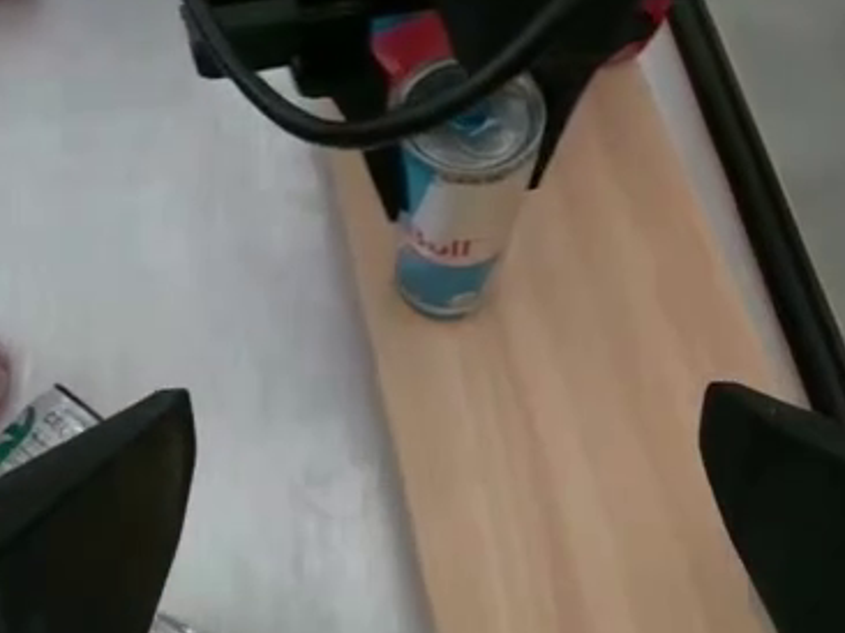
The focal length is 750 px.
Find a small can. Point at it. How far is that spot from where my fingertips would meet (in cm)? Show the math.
Where the fingertips would meet: at (447, 436), depth: about 10.9 cm
Small can: at (474, 158), depth: about 26.1 cm
Forward = object depth - fingertip depth = 26.1 - 10.9 = 15.2 cm
Right of the fingertips: about 2.4 cm
Down from the fingertips: about -7.1 cm
Total distance = sqrt(forward^2 + right^2 + down^2) = sqrt(15.2^2 + 2.4^2 + (-7.1)^2) = 16.9 cm
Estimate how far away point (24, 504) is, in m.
0.069
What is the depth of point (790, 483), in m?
0.089
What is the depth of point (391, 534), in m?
0.378
